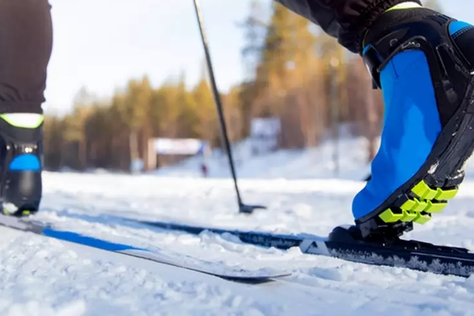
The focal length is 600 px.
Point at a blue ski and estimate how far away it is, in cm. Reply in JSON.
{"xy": [96, 241], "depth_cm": 84.8}
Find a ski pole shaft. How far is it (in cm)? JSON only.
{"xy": [215, 92], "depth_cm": 152.8}
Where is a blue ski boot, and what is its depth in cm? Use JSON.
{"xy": [429, 113], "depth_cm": 71.7}
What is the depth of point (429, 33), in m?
0.730
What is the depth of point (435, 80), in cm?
71.8
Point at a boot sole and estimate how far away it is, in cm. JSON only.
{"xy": [452, 152], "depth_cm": 71.0}
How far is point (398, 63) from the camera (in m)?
0.753
